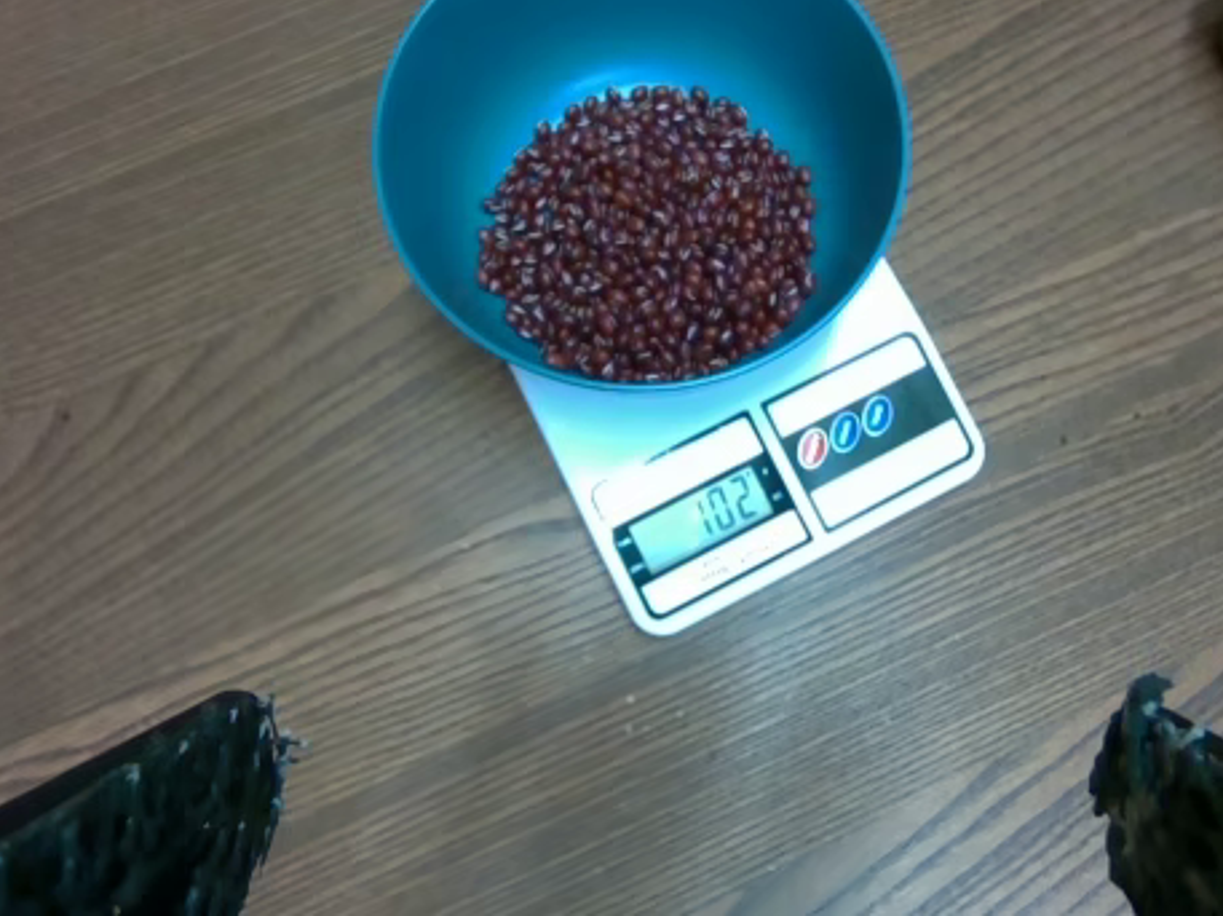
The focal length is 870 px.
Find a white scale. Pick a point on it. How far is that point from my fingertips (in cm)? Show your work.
Where the fingertips would meet: pixel (693, 744), depth ≈ 9.5 cm
White scale: pixel (731, 475), depth ≈ 33.4 cm
Forward = object depth − fingertip depth = 33.4 − 9.5 = 23.9 cm
Right of the fingertips ≈ 1.2 cm
Down from the fingertips ≈ -1.9 cm
Distance = √(forward² + right² + down²) = √(23.9² + 1.2² + (-1.9)²) = 24.0 cm
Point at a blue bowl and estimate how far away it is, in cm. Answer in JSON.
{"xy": [547, 28], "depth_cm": 31.8}
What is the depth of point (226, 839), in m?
0.088
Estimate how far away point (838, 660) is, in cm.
33.7
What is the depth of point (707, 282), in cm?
31.4
